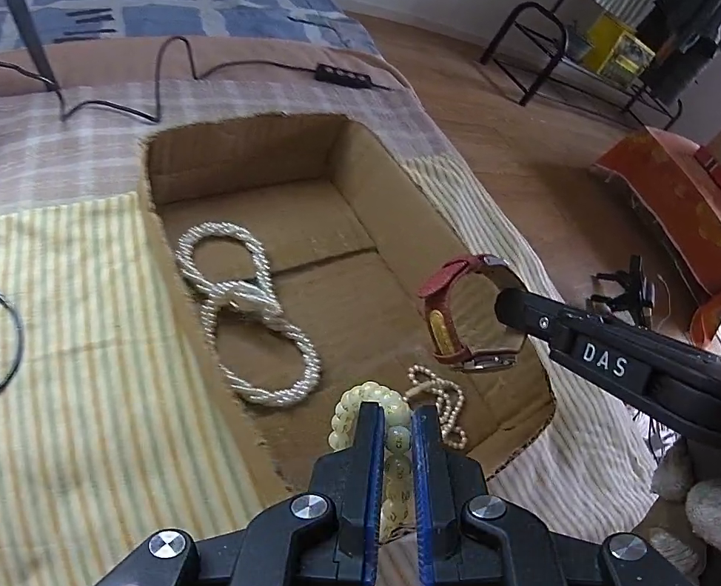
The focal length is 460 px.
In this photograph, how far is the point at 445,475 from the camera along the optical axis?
0.087 m

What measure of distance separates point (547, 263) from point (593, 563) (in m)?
1.073

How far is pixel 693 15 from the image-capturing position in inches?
53.24

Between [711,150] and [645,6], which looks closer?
[711,150]

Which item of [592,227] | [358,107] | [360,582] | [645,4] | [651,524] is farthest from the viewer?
[645,4]

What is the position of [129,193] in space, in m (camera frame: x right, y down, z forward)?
(-0.165, -0.070, 0.289)

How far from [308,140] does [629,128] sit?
2.769m

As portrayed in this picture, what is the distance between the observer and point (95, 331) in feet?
0.752

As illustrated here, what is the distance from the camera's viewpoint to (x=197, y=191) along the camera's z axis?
30.1cm

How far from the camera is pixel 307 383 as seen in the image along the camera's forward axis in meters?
0.252

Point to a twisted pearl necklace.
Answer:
(253, 315)

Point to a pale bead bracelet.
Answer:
(398, 441)

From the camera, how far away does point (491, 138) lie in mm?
1328

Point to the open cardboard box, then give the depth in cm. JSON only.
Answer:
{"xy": [172, 190], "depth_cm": 28.8}

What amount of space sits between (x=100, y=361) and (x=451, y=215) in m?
0.311

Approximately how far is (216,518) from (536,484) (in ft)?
0.691

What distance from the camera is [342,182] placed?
14.04 inches

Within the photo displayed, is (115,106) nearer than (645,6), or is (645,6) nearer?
(115,106)

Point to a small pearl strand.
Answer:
(440, 397)

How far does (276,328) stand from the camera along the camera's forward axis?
269 millimetres

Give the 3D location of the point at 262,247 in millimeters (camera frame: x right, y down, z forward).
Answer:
(-64, -29, 292)

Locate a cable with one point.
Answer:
(157, 79)
